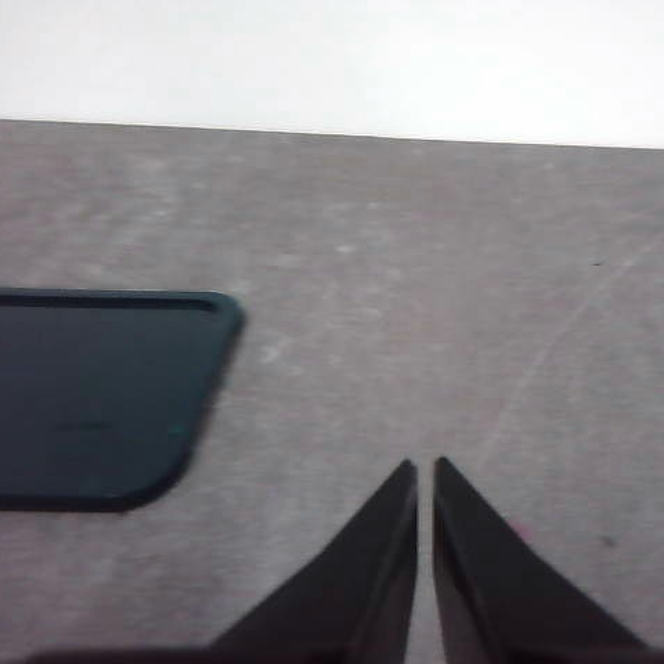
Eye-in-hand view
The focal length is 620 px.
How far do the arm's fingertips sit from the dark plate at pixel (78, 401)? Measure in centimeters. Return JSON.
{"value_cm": 24.3}

